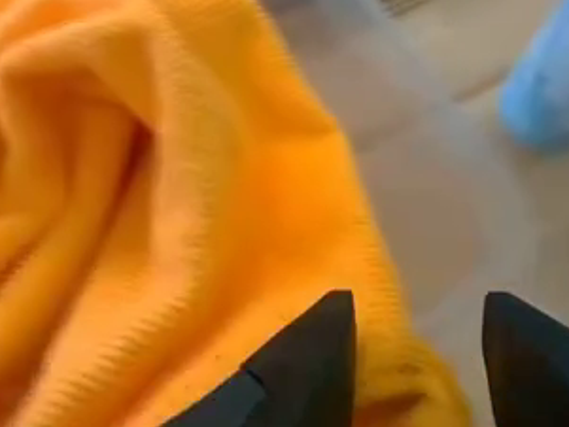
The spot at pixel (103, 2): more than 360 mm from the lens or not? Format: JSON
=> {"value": false}
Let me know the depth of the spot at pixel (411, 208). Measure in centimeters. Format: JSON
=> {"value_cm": 31.7}
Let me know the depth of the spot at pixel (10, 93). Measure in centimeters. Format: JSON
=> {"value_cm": 15.0}
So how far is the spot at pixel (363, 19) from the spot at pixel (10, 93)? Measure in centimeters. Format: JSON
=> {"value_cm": 24.7}
